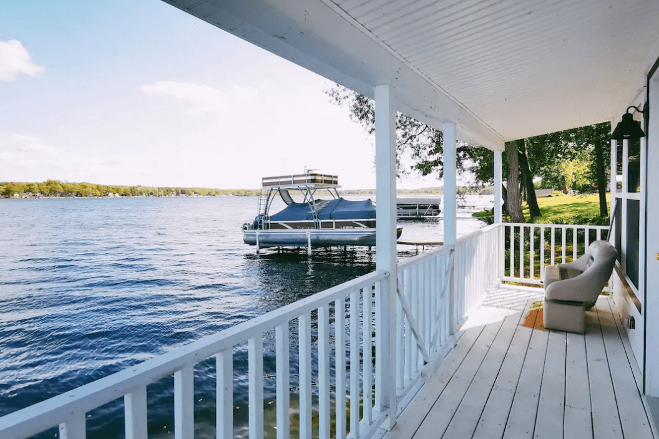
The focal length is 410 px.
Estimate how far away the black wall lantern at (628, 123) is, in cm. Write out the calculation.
Endpoints: (610, 134), (645, 134)
Actual size ≈ 23.3 cm
Apparent size = 645 − 610 = 35 px
Distance = focal length × actual size / apparent size = 410 × 23.3 / 35 = 272.9 cm
